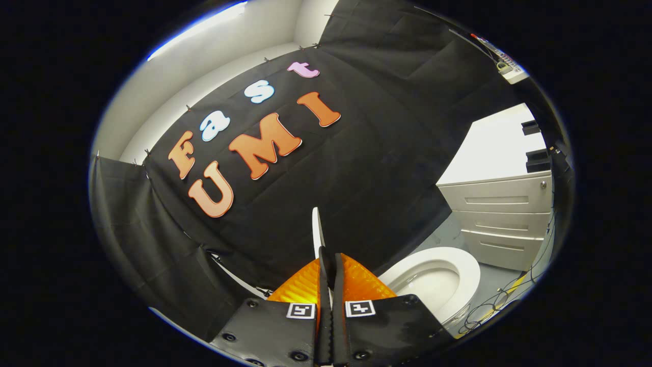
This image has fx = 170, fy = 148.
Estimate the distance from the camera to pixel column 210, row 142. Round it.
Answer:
approximately 0.89 m
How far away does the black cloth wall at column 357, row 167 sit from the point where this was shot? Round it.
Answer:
approximately 1.07 m
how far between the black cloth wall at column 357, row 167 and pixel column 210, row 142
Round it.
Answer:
approximately 1.05 m
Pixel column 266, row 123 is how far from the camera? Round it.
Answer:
approximately 0.96 m
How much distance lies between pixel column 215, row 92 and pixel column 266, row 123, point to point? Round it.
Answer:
approximately 0.69 m
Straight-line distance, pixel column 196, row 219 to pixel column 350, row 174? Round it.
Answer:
approximately 1.17 m
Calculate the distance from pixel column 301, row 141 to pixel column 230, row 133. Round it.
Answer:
approximately 0.51 m
